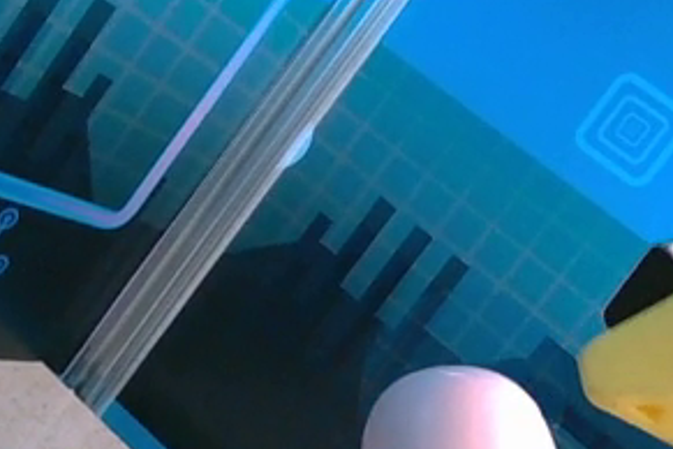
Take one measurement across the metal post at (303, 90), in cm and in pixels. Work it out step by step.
Real size ≈ 5.0 cm
Endpoints: (280, 73), (327, 107)
Apparent size = √((327 − 280)² + (107 − 73)²) = 58 px
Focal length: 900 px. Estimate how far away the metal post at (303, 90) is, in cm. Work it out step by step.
Distance from the camera = focal length × real size / apparent size = 900 × 5.0 / 58 = 77.6 cm
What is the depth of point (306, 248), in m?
0.814
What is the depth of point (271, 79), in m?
0.790
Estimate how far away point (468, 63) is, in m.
0.783
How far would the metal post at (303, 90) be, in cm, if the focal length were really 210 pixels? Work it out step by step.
Distance from the camera = focal length × real size / apparent size = 210 × 5.0 / 58 = 18.1 cm
